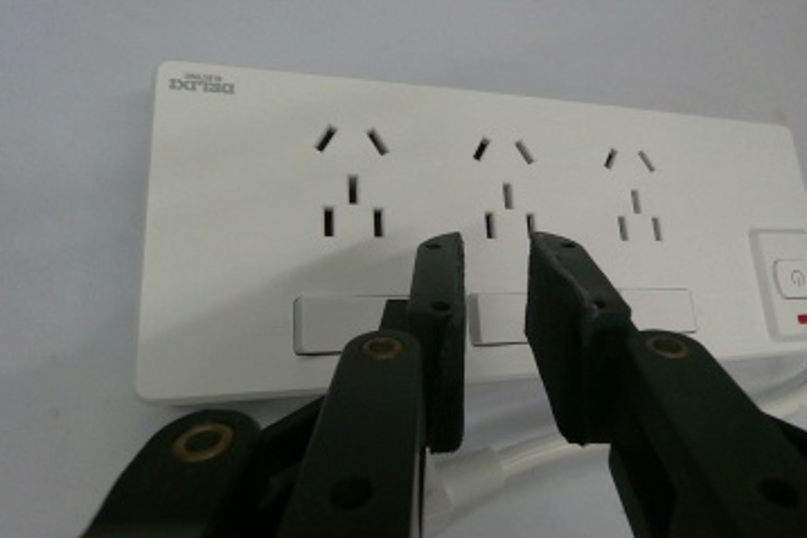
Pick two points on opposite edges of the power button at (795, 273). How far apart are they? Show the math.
Real span ≈ 1.4 cm
Endpoints: (795, 259), (795, 298)
Span in the image = 298 − 259 = 39 px
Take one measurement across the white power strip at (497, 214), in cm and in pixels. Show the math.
Real span ≈ 8.5 cm
Endpoints: (486, 379), (505, 96)
Span in the image = √((505 − 486)² + (379 − 96)²) = 284 px
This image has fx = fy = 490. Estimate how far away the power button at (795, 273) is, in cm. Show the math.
Distance from the camera = focal length × real span / span in the image = 490 × 1.4 / 39 = 17.6 cm
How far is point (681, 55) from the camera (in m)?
0.211
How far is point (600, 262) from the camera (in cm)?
14.6
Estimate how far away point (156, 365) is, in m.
0.107
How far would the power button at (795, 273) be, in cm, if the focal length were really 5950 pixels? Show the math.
Distance from the camera = focal length × real span / span in the image = 5950 × 1.4 / 39 = 213.6 cm
